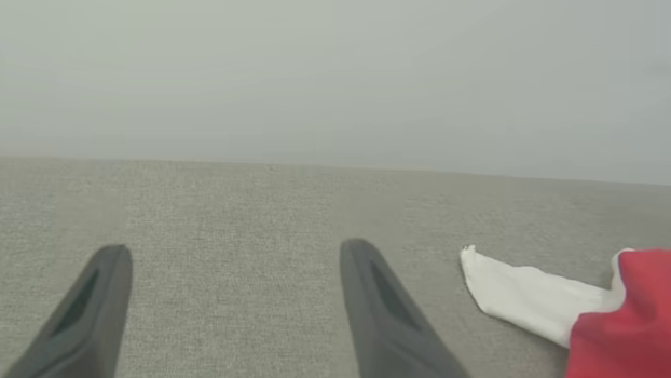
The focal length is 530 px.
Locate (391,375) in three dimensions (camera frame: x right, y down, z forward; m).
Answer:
(0.008, 0.027, 0.078)

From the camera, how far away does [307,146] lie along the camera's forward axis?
626 millimetres

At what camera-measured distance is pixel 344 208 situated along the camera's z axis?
0.387 m

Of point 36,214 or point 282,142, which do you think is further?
point 282,142

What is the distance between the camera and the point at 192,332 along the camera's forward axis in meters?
0.251

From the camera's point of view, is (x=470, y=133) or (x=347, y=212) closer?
(x=347, y=212)

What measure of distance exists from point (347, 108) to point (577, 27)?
0.885ft

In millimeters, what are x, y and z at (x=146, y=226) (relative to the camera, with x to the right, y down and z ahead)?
(-122, 24, 325)

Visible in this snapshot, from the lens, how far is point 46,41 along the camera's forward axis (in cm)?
49.7

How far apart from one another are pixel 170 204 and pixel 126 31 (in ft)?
0.816

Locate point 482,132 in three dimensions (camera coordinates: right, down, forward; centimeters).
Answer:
(17.5, -6.8, 67.5)

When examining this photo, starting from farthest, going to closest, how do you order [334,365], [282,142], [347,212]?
[282,142] → [347,212] → [334,365]

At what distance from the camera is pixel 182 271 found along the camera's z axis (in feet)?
0.948

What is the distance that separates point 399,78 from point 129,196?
35.5cm

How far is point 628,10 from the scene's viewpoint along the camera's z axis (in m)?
0.639

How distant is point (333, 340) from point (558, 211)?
0.257 metres

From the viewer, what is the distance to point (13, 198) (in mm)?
332

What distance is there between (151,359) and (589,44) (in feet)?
1.995

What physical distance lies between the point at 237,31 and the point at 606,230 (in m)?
0.379

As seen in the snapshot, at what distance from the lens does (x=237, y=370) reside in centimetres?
23.7

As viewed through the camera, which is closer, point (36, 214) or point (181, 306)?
point (181, 306)

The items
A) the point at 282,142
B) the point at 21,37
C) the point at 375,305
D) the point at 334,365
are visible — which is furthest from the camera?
the point at 282,142

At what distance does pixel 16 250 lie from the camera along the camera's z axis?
0.922ft
